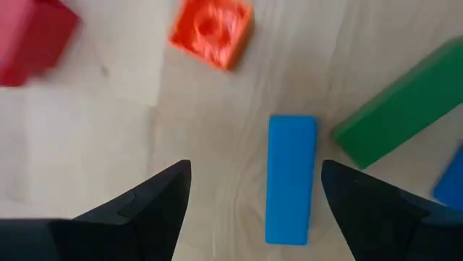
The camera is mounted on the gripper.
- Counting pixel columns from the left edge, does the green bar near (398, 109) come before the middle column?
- No.
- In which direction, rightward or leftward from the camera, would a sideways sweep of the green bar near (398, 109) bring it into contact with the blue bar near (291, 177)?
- Leftward.
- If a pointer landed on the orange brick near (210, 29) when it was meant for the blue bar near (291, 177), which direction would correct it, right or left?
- Right.
